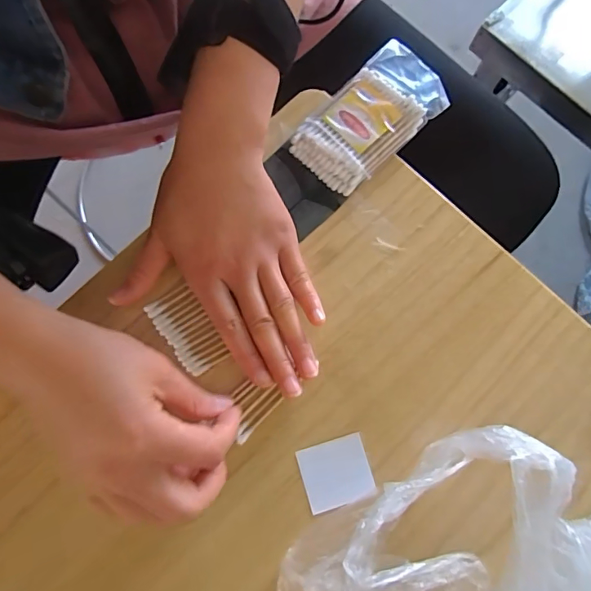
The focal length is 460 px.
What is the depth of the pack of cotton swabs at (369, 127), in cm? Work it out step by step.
Opposite edges: (311, 172), (426, 65)
True span ≈ 11.5 cm
Span in pixels = √((426 - 311)² + (172 - 65)²) = 157 px
Distance from the camera = focal length × true span / span in pixels = 460 × 11.5 / 157 = 33.7 cm
